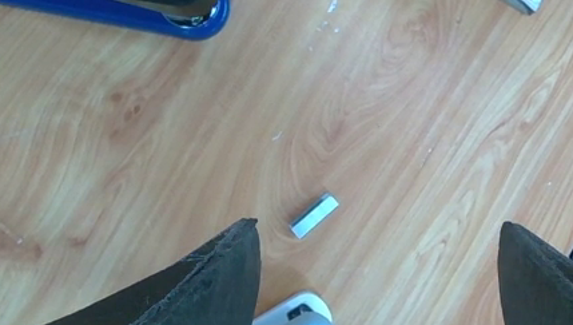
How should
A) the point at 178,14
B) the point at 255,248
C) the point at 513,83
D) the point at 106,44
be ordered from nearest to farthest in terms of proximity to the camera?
1. the point at 255,248
2. the point at 178,14
3. the point at 106,44
4. the point at 513,83

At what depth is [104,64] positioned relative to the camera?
1.043 ft

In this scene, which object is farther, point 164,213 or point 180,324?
point 164,213

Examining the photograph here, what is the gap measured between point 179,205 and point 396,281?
132 millimetres

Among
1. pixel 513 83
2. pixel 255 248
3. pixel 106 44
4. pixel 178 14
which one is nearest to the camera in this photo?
pixel 255 248

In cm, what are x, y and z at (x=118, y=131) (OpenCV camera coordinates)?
(-8.6, -1.6, 32.0)

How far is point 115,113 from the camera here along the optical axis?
1.049 feet

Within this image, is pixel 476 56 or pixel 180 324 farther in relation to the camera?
pixel 476 56

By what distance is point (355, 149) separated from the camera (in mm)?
333

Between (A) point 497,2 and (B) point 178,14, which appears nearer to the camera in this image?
(B) point 178,14

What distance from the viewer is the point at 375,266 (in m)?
0.34

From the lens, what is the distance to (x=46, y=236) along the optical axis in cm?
32.0

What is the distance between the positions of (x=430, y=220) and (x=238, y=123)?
0.412 ft

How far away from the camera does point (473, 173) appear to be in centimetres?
34.0

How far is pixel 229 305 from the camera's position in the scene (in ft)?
0.39

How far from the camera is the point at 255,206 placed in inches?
12.96

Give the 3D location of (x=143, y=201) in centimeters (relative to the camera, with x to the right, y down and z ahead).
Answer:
(-7.4, 2.1, 32.3)

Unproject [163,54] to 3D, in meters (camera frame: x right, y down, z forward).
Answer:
(-0.063, -0.057, 0.320)

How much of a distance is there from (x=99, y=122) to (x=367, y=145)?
5.67 inches

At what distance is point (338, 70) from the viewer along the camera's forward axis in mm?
329

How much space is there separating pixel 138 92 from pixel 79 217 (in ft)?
0.23

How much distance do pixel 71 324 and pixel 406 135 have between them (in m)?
0.27
